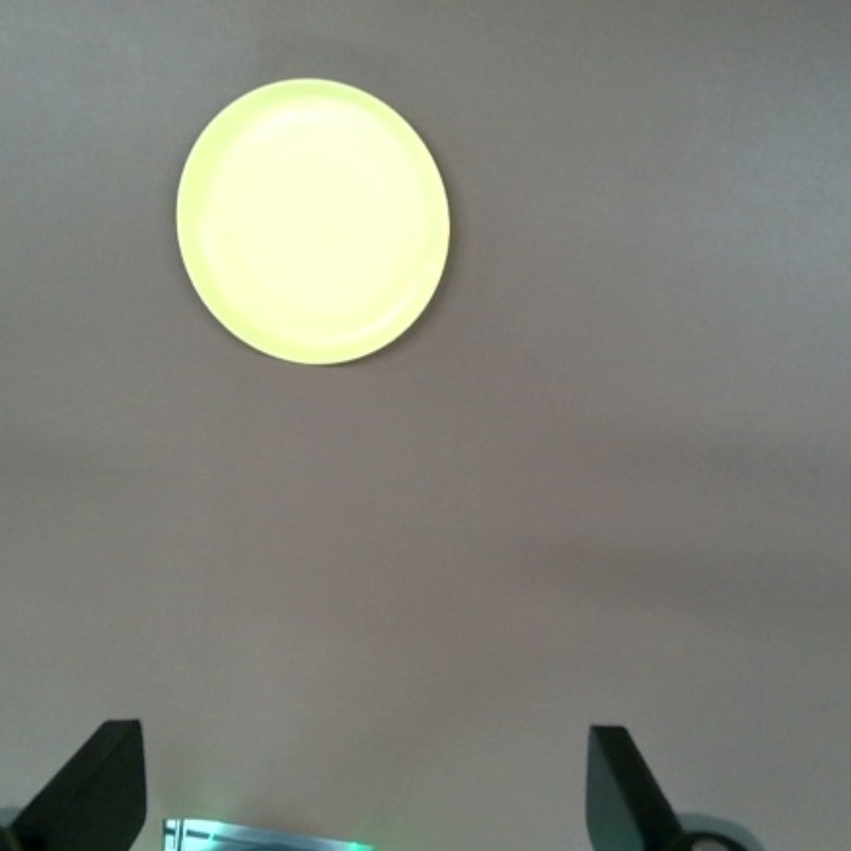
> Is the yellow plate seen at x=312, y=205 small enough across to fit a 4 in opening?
No
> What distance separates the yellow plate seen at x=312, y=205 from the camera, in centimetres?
Approx. 51.9 cm
